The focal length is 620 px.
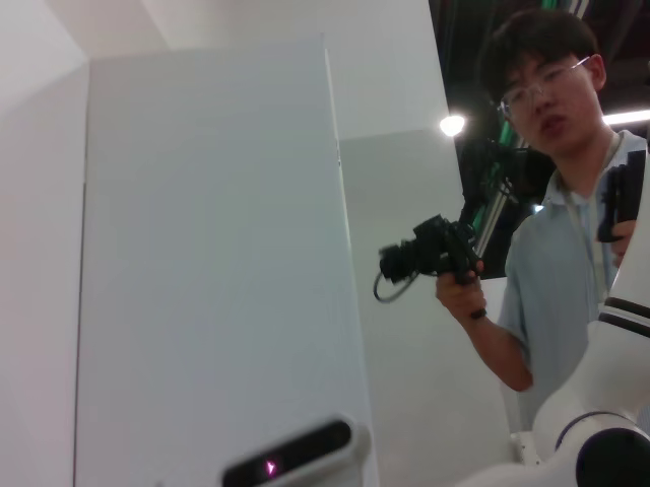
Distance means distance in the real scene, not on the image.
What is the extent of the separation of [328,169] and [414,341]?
3.702ft

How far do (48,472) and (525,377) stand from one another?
2.786 ft

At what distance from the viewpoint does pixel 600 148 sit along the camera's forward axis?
1.113 metres

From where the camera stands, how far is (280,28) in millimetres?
2358

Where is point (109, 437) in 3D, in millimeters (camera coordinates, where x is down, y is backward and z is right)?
(253, -823, -275)

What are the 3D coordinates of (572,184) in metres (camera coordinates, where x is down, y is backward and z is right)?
(-0.116, -1.154, 0.470)

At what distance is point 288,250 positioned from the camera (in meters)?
0.907

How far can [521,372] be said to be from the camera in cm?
119.6

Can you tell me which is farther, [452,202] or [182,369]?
[452,202]

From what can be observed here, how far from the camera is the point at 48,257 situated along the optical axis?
817mm

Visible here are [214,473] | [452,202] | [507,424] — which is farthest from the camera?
[452,202]

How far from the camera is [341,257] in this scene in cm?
90.4

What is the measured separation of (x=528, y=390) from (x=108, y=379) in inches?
30.85

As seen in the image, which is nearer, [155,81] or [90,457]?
[90,457]

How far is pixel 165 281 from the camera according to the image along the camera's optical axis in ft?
2.934

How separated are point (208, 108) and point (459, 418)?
51.30 inches

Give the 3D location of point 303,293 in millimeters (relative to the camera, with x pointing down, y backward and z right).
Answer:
(68, -884, -22)

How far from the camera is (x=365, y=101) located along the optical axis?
2.240m

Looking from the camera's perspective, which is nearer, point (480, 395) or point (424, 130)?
point (480, 395)

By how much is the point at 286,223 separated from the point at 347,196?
1232 millimetres

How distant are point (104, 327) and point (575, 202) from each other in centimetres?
83.7

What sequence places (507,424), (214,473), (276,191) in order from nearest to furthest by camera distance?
1. (214,473)
2. (276,191)
3. (507,424)

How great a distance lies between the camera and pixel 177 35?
140.4 cm
